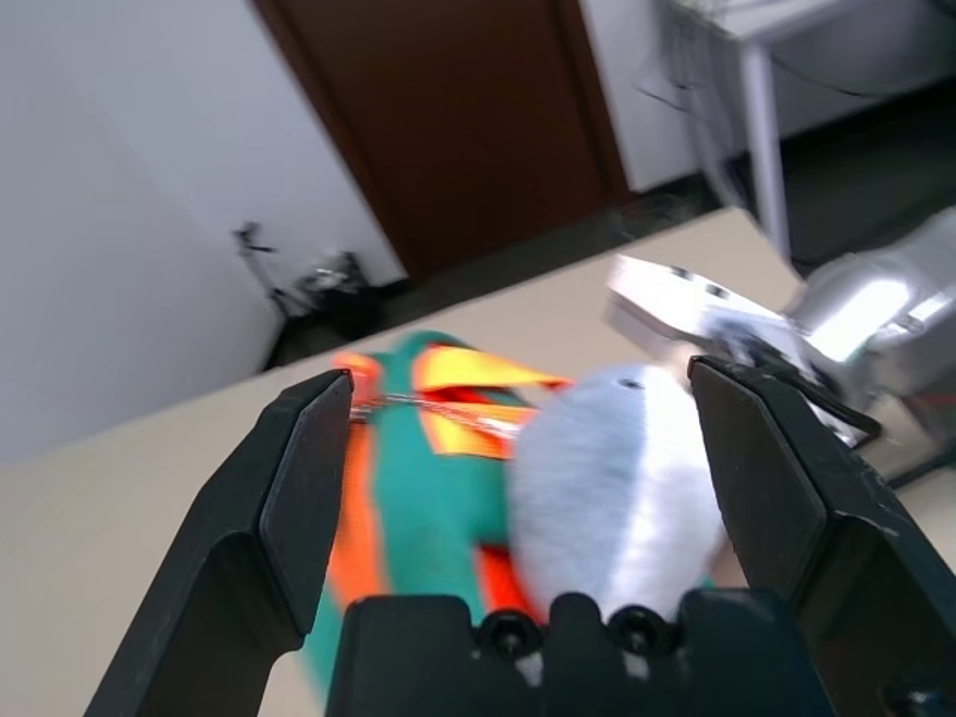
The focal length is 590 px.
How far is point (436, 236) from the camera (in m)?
2.346
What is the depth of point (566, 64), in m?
1.957
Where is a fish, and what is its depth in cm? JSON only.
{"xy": [626, 480], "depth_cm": 16.0}
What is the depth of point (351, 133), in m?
2.070
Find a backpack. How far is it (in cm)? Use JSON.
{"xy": [411, 507], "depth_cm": 18.2}
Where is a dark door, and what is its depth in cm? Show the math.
Pixel: (448, 121)
Opposite edges: (335, 142), (589, 46)
Apparent size = √((589 - 335)² + (142 - 46)²) = 272 px
Actual size ≈ 91.5 cm
Depth = focal length · actual size / apparent size = 590 · 91.5 / 272 = 198.5 cm
